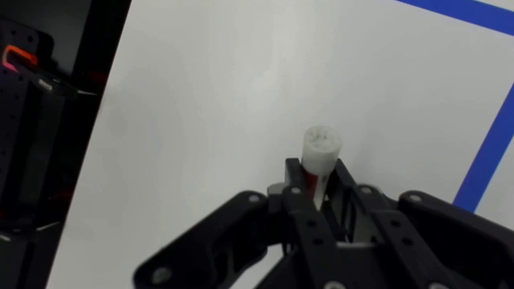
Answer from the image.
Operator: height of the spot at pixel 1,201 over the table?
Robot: Its height is 26 mm.
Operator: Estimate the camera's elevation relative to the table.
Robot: It's 353 mm up.
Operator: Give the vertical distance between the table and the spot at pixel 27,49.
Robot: It's 27 mm up.
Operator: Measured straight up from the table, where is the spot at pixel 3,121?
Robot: It's 25 mm up.
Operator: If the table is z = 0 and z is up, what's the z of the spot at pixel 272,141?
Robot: It's 0 mm up.
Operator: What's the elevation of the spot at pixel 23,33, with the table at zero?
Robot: It's 27 mm up.
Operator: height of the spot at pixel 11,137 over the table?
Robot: Its height is 25 mm.
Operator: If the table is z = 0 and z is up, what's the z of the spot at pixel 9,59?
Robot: It's 43 mm up.
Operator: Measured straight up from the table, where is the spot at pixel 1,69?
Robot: It's 29 mm up.
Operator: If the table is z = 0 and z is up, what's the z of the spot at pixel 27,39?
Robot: It's 27 mm up.
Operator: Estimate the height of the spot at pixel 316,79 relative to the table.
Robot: It's 0 mm up.
